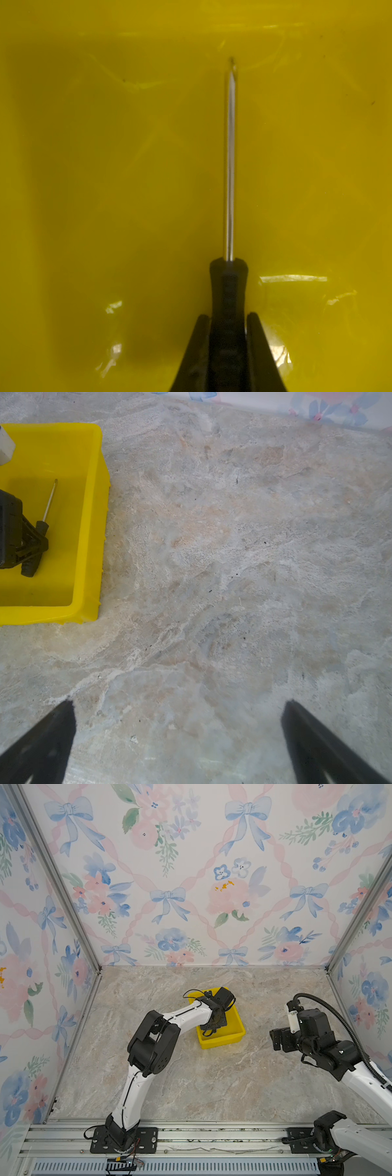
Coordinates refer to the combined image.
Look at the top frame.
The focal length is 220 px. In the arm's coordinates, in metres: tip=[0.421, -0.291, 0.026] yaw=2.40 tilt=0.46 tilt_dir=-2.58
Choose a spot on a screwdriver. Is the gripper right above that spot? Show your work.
Screwdriver: at (230, 162)
Going straight down, the gripper lands at: (224, 326)
Gap right in the picture ≈ 0.003 m
Gap up in the picture ≈ 0.065 m
Picture right, in the arm's axes = (cos(yaw), sin(yaw)) = (cos(2.40), sin(2.40)) = (-0.737, 0.675)
Picture up, in the arm's axes = (-sin(yaw), cos(yaw)) = (-0.675, -0.737)
Move = gap right × picture right + gap up × picture up = 0.003 × (-0.737, 0.675) + 0.065 × (-0.675, -0.737) = (-0.046, -0.046) m
New position = tip + move = (0.421, -0.291) + (-0.046, -0.046) = (0.375, -0.337) m
Distance to move = √((-0.046)² + (-0.046)²) = 0.065 m
Lined up (within 0.02 m)? 0.065 ≥ 0.02, so no
